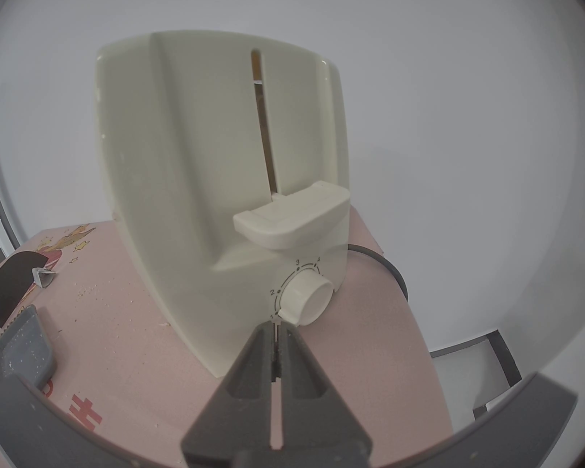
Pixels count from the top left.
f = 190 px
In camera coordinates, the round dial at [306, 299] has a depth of 86 millimeters.
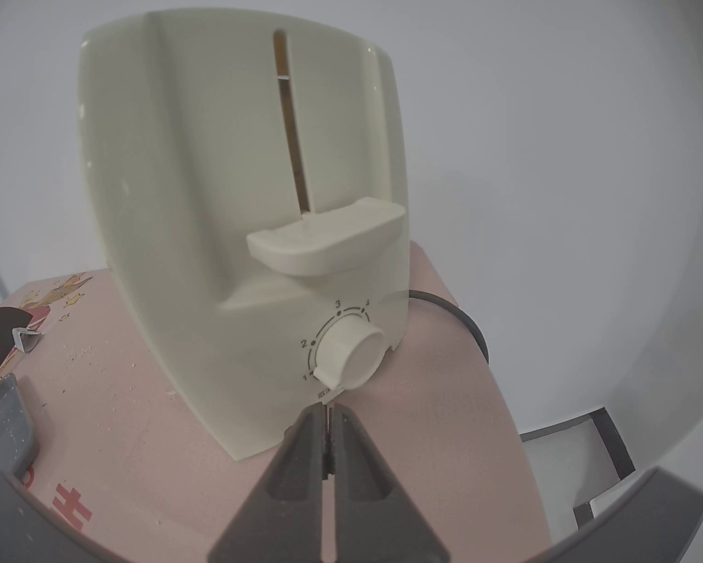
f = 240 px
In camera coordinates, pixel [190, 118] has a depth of 40 millimeters.
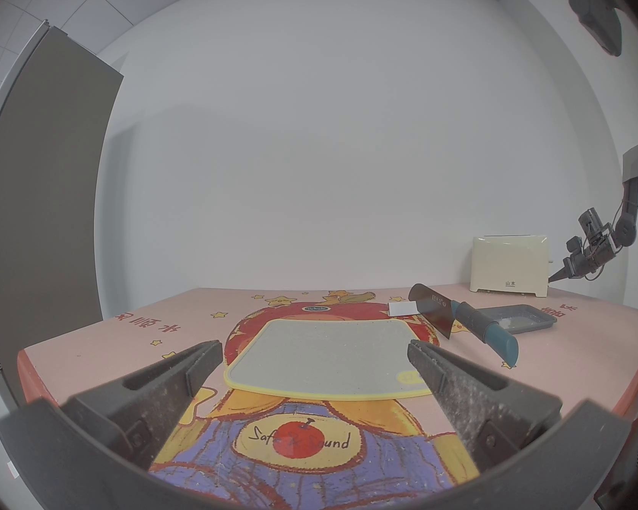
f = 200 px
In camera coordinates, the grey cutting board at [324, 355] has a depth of 253 millimeters.
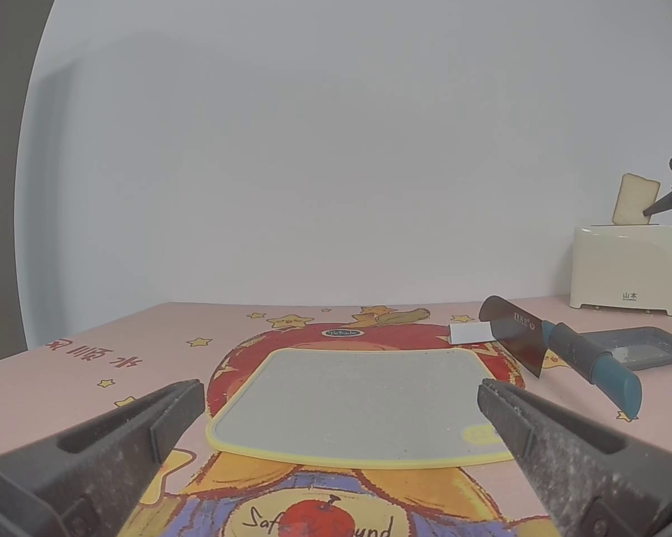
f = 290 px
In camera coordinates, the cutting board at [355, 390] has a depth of 278 millimeters.
